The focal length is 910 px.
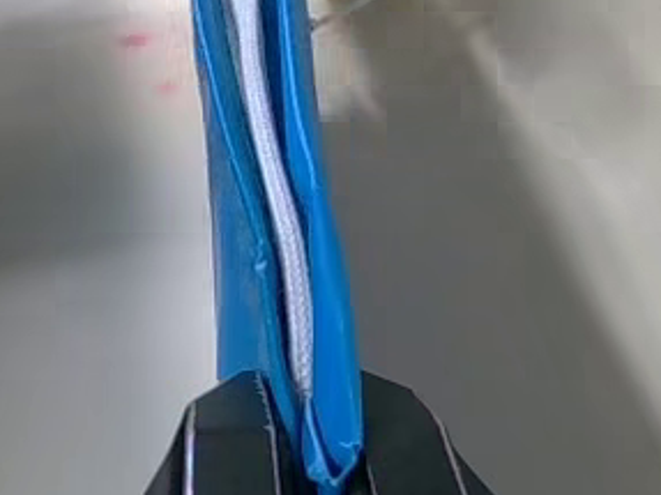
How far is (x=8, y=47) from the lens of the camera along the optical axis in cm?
28.5

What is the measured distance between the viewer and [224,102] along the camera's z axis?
11.7 centimetres

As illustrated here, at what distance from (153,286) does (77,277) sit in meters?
0.019

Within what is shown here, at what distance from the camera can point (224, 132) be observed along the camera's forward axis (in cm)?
11.3

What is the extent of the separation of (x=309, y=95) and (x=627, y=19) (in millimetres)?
180

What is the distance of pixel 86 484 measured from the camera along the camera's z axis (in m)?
0.163

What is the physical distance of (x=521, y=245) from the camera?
0.199 m

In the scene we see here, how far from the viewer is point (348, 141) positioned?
0.750 ft

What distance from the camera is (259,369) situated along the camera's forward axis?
9.0 centimetres

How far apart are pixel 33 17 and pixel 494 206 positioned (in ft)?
0.573

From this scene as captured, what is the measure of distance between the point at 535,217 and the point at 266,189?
0.117m

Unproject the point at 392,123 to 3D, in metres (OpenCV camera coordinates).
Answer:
(0.015, -0.030, 0.233)

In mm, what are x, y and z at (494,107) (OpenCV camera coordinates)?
(39, -34, 236)

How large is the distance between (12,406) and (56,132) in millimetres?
97

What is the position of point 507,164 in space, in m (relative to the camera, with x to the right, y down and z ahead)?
(0.040, -0.019, 0.219)

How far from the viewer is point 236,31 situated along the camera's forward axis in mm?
120

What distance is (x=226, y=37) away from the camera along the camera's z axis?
124 millimetres

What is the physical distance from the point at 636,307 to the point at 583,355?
0.017 metres
